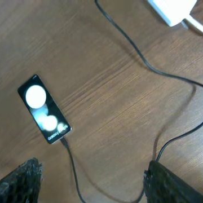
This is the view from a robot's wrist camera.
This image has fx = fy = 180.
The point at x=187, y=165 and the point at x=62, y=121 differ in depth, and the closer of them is the point at x=187, y=165.
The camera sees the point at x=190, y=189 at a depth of 6.5 cm.
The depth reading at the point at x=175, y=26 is 38.1 cm.
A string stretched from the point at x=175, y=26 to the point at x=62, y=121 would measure 31.9 cm.
